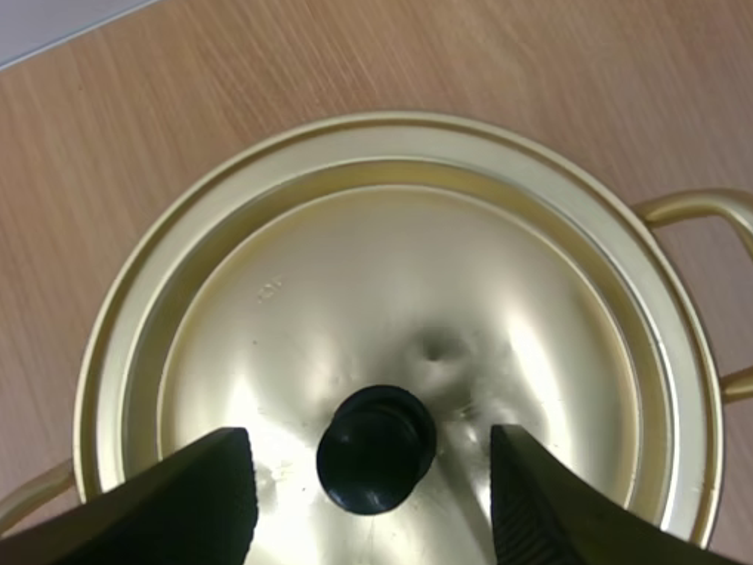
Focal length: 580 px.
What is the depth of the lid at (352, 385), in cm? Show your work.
Real size ≈ 16.9 cm
Edge pixels: (82, 385), (715, 385)
Size in pixels = 715 - 82 = 633 px
Depth = focal length × real size / size in pixels = 580 × 16.9 / 633 = 15.5 cm
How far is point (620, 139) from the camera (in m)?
0.219
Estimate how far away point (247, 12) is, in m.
0.227
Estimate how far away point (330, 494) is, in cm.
12.4
